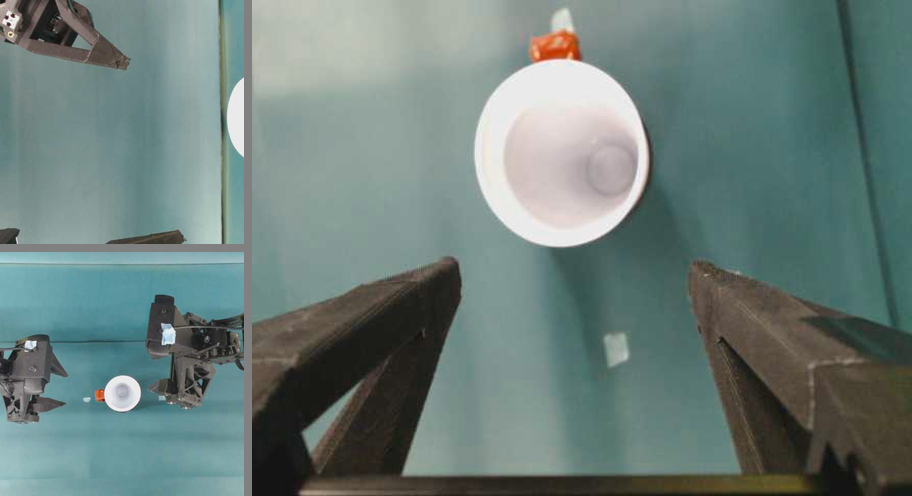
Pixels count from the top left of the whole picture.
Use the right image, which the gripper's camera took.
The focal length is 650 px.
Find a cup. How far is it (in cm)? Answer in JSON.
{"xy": [562, 153], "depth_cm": 32.5}
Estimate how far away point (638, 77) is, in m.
0.36
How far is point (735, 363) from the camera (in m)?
0.10
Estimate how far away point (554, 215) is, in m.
0.30
